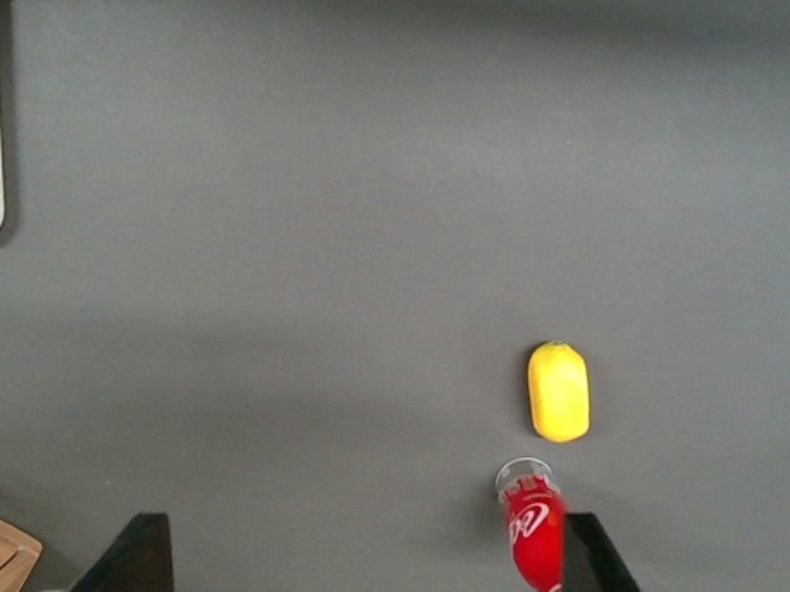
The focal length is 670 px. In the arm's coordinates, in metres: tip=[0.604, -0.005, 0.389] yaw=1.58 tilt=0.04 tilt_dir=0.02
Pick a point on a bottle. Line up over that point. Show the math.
Bottle: pixel (527, 491)
Spot straight below the gripper: (390, 283)
Gap right in the image ≈ 0.105 m
Gap up in the image ≈ -0.158 m
Image right, in the arm's axes = (cos(yaw), sin(yaw)) = (cos(1.58), sin(1.58)) = (-0.009, 1.000)
Image up, in the arm's axes = (-sin(yaw), cos(yaw)) = (-1.000, -0.009)
Move = gap right × image right + gap up × image up = 0.105 × (-0.009, 1.000) + (-0.158) × (-1.000, -0.009) = (0.157, 0.106) m
Target = tip + move = (0.604, -0.005) + (0.157, 0.106) = (0.761, 0.101) m
Length of the move = √(0.157² + 0.106²) = 0.189 m
Lined up already (within 0.02 m)? 0.189 ≥ 0.02, so no
